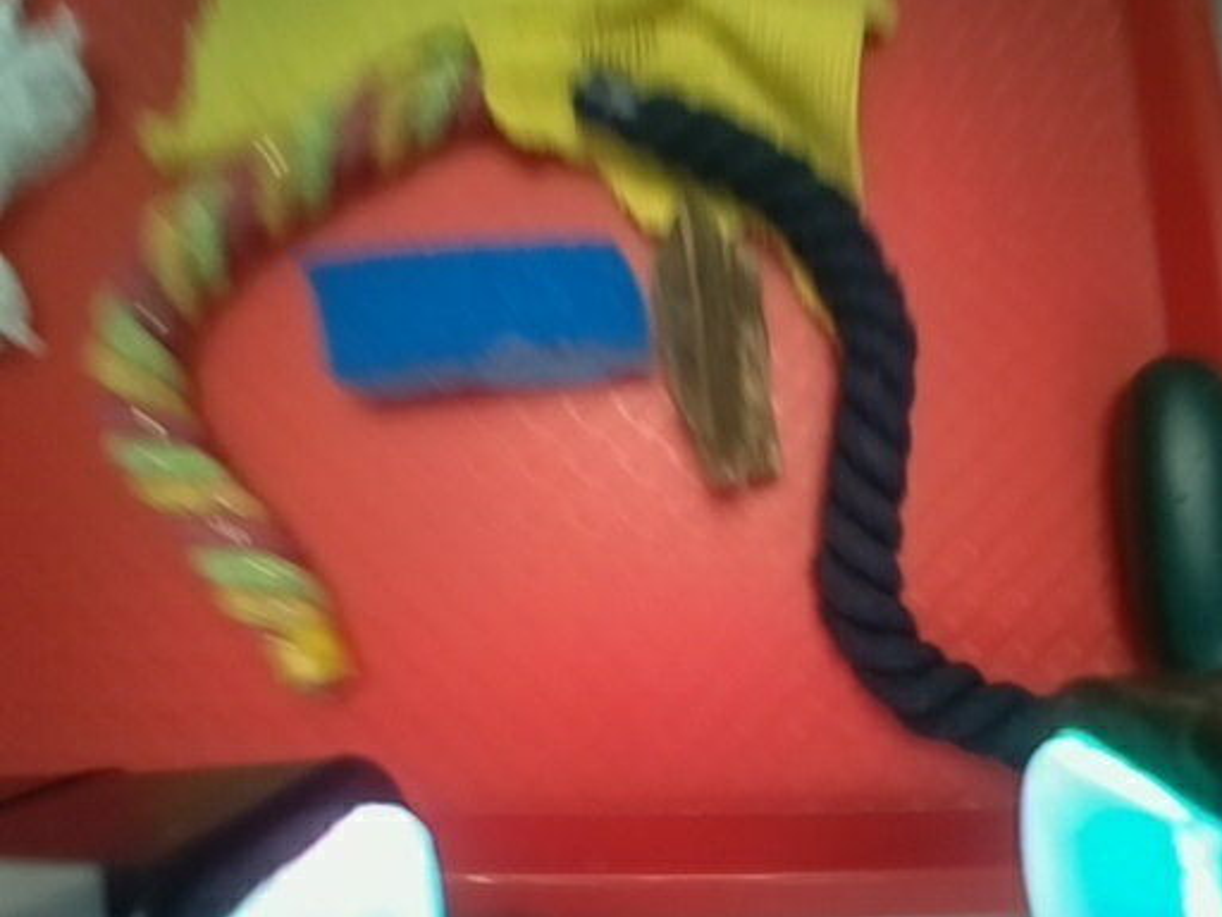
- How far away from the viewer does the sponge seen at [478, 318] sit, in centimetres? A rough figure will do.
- 16 centimetres
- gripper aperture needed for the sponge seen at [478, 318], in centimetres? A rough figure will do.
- 3 centimetres
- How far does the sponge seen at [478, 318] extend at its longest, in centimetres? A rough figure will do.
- 7 centimetres
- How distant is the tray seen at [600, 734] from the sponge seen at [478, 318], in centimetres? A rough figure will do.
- 9 centimetres
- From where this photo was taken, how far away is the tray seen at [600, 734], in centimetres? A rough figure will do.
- 17 centimetres
